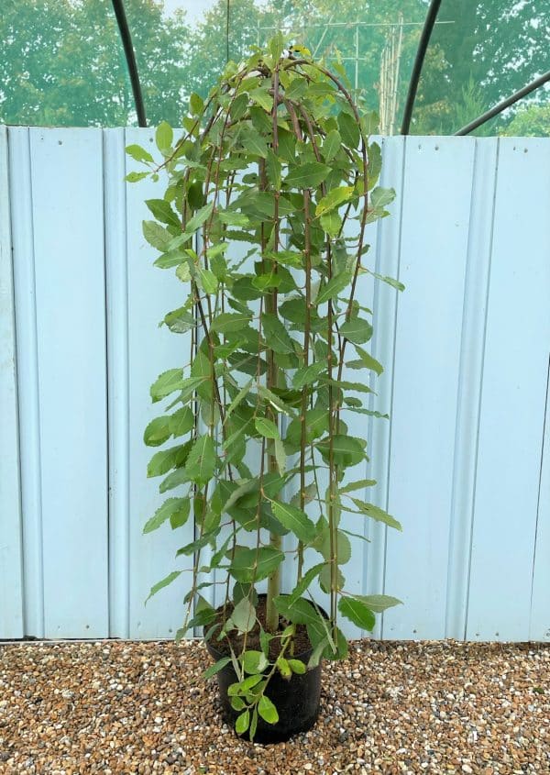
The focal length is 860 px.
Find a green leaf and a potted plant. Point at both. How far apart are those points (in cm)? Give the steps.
Green leaf: pixel (253, 561), depth ≈ 186.8 cm
Potted plant: pixel (269, 370), depth ≈ 193.2 cm
Gap across the image ≈ 42.1 cm
Depth gap = 193.2 - 186.8 = 6.4 cm
Total distance = √(gap across the image² + depth gap²) = √(42.1² + 6.4²) = 42.6 cm
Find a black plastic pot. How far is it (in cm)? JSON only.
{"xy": [281, 695], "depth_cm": 193.8}
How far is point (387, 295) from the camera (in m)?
2.263
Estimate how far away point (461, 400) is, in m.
2.313
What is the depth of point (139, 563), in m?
2.331
